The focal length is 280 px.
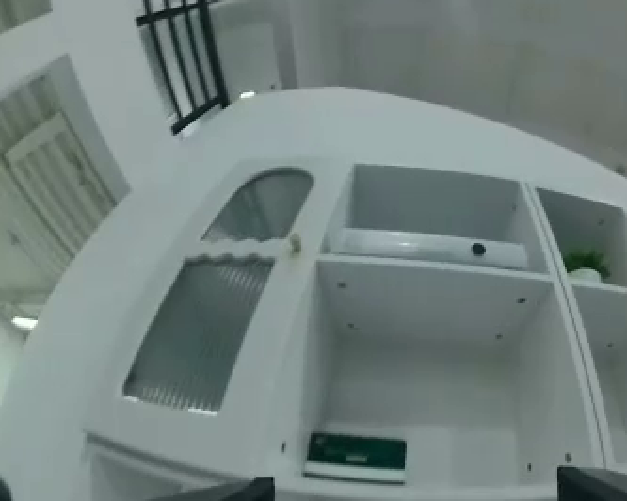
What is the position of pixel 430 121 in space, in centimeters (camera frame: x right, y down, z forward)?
(58.8, -74.5, 148.9)

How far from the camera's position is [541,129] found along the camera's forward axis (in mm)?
2543

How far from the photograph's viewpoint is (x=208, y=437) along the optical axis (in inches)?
11.10

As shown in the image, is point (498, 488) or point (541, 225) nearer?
point (498, 488)

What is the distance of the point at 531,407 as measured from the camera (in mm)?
324

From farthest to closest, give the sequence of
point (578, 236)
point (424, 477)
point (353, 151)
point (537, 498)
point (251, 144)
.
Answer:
point (251, 144) → point (353, 151) → point (578, 236) → point (424, 477) → point (537, 498)

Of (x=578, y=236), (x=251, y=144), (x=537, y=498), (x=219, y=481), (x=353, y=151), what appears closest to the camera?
(x=537, y=498)

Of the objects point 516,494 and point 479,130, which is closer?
point 516,494

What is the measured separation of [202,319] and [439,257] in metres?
0.37

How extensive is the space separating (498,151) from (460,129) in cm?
29.6

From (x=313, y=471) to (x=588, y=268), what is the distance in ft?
2.14

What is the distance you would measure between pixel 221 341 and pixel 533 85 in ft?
11.93

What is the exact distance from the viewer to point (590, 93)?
198.2 centimetres

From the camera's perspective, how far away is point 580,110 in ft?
7.00

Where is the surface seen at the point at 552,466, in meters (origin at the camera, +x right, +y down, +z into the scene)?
(0.313, 0.290, 0.217)

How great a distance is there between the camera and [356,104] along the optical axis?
72.46 inches

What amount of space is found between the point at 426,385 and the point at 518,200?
0.47 m

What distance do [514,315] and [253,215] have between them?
52.6cm

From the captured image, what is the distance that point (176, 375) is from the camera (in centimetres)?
36.0

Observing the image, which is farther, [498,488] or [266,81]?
[266,81]

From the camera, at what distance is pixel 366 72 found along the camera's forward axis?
142.13 inches

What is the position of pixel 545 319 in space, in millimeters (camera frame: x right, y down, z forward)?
(364, 94, 343)

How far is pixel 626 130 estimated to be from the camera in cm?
184.2
